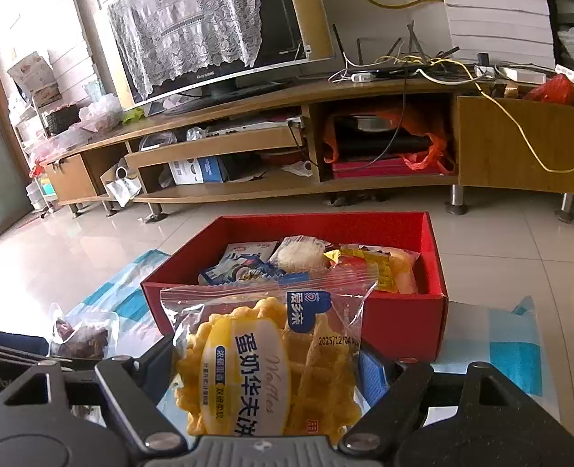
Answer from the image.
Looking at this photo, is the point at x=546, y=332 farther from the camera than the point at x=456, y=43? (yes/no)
No.
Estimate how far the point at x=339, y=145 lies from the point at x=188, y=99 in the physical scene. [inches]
The 3D distance between the point at x=188, y=99 and the point at x=339, y=145 comes to 30.5in.
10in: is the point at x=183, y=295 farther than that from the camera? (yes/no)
No.
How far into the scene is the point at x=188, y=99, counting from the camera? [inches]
From the viewpoint of this photo, the point at x=188, y=99 is 53.1in away.
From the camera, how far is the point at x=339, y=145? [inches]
Seen from the camera, the point at x=339, y=145 lies at a depth of 36.7in.
